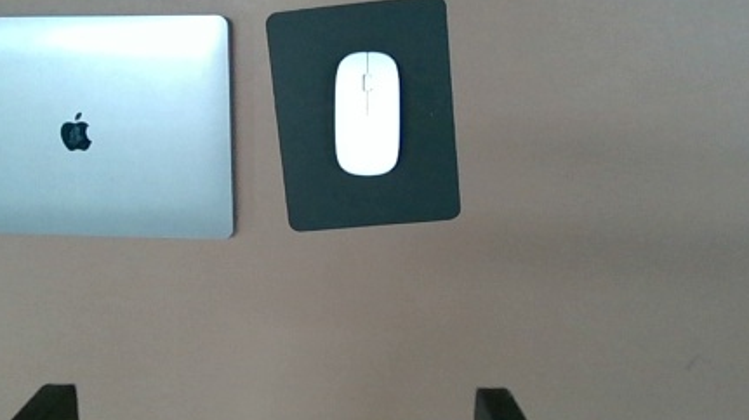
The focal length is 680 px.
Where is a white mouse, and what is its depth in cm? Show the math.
Pixel: (369, 87)
Endpoints: (366, 52), (366, 176)
Span in pixels = 176 - 52 = 124 px
Actual span ~ 11.2 cm
Depth = focal length * actual span / span in pixels = 680 * 11.2 / 124 = 61.4 cm
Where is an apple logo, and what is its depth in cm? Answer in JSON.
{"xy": [75, 139], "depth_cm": 64.4}
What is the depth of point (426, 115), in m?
0.623
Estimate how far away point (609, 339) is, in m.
0.649
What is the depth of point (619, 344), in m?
0.649
